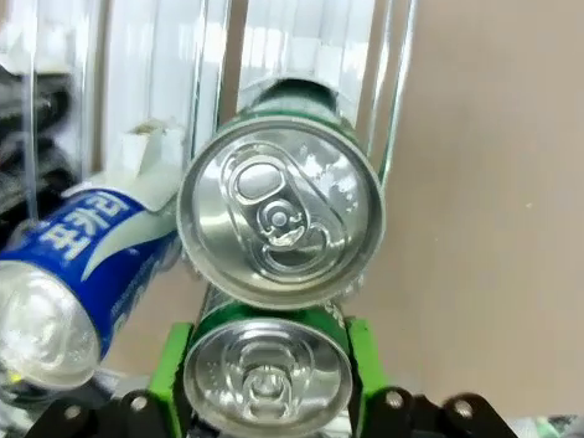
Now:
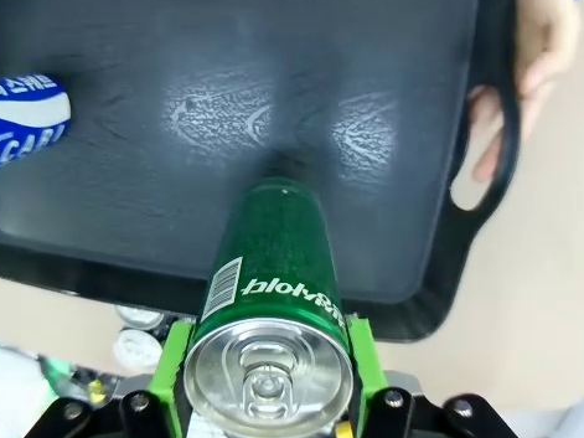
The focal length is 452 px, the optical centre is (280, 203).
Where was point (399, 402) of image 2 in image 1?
on the gripper
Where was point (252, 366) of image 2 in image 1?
moved
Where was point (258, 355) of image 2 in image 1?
moved
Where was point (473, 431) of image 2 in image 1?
on the gripper
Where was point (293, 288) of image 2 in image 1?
moved
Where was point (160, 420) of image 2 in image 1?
on the gripper
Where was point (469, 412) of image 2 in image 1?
on the gripper
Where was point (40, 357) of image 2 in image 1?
out of view
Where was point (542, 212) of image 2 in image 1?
out of view
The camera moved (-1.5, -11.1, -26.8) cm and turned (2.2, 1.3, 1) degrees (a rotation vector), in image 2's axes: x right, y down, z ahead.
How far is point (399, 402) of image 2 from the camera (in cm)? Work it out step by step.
In image 1: it moves with the camera, so can't triangulate
Depth ≈ 9.4 cm
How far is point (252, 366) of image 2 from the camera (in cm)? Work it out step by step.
In image 1: it moved, so can't triangulate
Depth ≈ 11.2 cm
